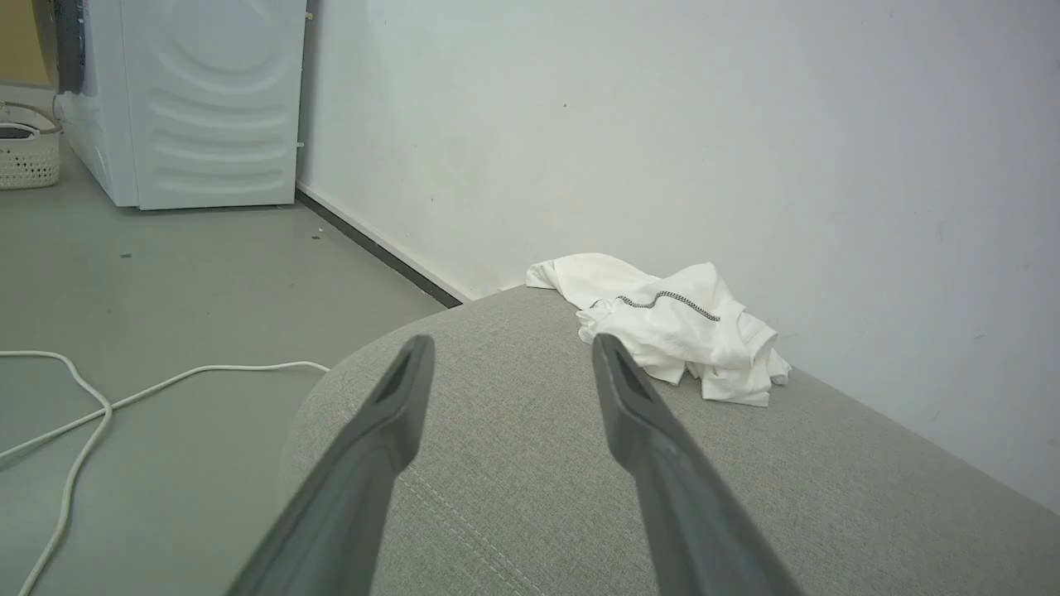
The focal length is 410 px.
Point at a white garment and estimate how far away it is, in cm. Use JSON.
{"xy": [693, 334], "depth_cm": 37.4}
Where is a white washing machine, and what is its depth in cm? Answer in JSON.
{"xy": [178, 114], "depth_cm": 103.6}
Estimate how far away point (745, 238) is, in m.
0.676
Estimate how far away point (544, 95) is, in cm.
83.5
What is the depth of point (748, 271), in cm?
68.4
